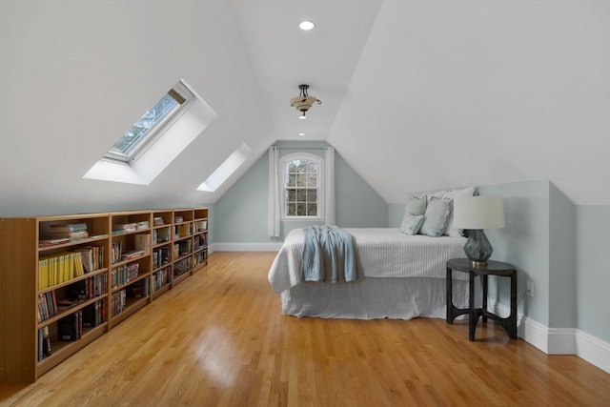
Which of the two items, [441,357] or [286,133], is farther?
[286,133]

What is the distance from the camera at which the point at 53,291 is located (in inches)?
89.4

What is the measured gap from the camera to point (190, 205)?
5586mm

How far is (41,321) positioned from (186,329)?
40.0 inches

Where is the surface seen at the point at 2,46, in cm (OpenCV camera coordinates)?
(-123, -64, 132)

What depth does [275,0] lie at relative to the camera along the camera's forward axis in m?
2.10

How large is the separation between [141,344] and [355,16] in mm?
2881

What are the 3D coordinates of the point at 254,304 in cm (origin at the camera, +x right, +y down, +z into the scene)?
(-54, 106, 343)

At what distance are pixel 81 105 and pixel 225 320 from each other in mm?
2050

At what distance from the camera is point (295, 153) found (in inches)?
271

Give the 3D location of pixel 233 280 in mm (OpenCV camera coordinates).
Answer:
(-980, 1051, 4434)

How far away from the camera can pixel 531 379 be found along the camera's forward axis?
1976mm

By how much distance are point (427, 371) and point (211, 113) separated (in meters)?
3.00

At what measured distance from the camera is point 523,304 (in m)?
2.57

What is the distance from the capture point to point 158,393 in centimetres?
184

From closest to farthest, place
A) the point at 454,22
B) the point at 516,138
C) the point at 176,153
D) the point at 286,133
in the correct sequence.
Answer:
the point at 454,22
the point at 516,138
the point at 176,153
the point at 286,133

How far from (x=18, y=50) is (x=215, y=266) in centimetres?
434

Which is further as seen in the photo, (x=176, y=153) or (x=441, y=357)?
(x=176, y=153)

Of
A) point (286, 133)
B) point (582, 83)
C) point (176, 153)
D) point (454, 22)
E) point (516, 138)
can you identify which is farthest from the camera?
point (286, 133)

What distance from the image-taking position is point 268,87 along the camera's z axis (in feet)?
11.9

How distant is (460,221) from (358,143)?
9.00ft

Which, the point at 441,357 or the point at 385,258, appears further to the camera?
the point at 385,258

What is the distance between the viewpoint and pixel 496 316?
2.59 m
